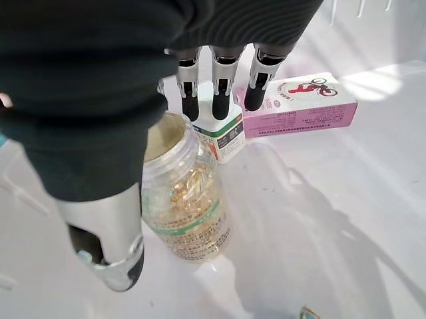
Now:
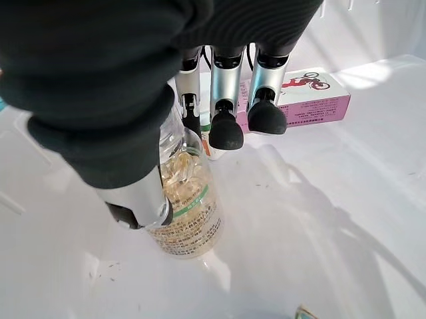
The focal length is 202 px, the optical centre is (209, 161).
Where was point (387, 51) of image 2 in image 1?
[398, 56]
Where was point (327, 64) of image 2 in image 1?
[335, 70]
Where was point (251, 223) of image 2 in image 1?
[258, 226]
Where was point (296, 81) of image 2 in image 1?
[304, 87]
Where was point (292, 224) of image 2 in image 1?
[297, 228]
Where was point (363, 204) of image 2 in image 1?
[367, 211]
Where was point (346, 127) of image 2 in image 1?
[352, 133]
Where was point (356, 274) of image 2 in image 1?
[357, 278]
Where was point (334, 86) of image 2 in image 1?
[342, 92]
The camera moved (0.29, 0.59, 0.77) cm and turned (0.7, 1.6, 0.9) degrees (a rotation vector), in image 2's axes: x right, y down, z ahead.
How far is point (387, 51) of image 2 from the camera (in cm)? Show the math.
Match in image 1: (398, 56)
Lens distortion: small
Corrected for the turn = (398, 56) rotated by (-0.7, -1.6, -0.9) degrees = (385, 59)
Shift in y = 59 - 51 = 8 px, too small to triangulate
Estimated depth ≈ 23.2 cm
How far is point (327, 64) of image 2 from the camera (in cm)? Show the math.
Match in image 1: (335, 70)
Lens distortion: small
Corrected for the turn = (335, 70) rotated by (-0.7, -1.6, -0.9) degrees = (325, 73)
Shift in y = 73 - 64 = 9 px, too small to triangulate
Estimated depth ≈ 23.9 cm
